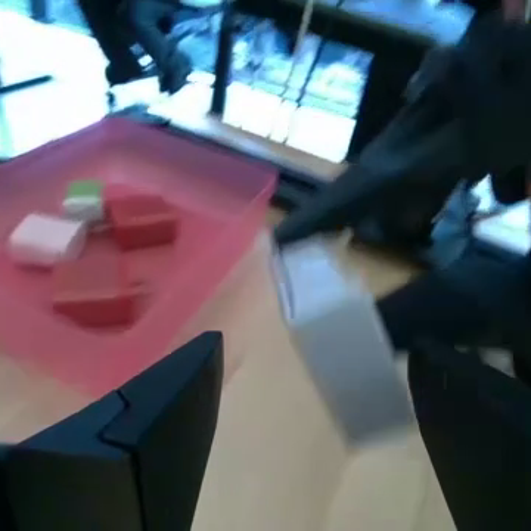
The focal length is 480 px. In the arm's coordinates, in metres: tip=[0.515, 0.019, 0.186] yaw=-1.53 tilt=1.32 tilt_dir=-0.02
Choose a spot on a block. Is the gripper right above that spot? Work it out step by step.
Block: pixel (339, 347)
Going straight down, the gripper lands at: (314, 353)
Offset right in the image ≈ -0.001 m
Offset up in the image ≈ -0.013 m
Image right, in the arm's axes = (cos(yaw), sin(yaw)) = (cos(-1.53), sin(-1.53)) = (0.041, -0.999)
Image up, in the arm's axes = (-sin(yaw), cos(yaw)) = (0.999, 0.041)
Move = offset right · image right + offset up · image up = -0.001 · (0.041, -0.999) + (-0.013) · (0.999, 0.041) = (-0.013, 0.000) m
New position = tip + move = (0.515, 0.019) + (-0.013, 0.000) = (0.502, 0.019) m
Length of the move = √((-0.013)² + 0.000²) = 0.013 m
Lined up (within 0.02 m)? 0.013 < 0.02, so yes
